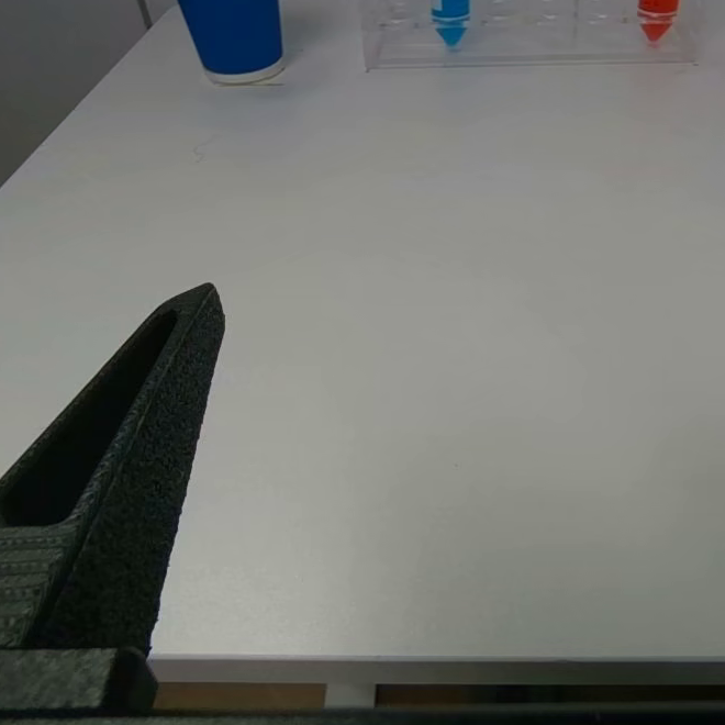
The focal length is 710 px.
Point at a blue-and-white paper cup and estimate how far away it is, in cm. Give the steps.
Pixel: (214, 1)
Edges: (182, 10), (278, 2)
Size in the image = √((278 − 182)² + (10 − 2)²) = 96 px
Physical size ≈ 6.3 cm
Distance = focal length × physical size ÷ size in the image = 710 × 6.3 ÷ 96 = 46.6 cm
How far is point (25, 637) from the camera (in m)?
0.062
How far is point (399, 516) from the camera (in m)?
0.240
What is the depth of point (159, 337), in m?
0.103
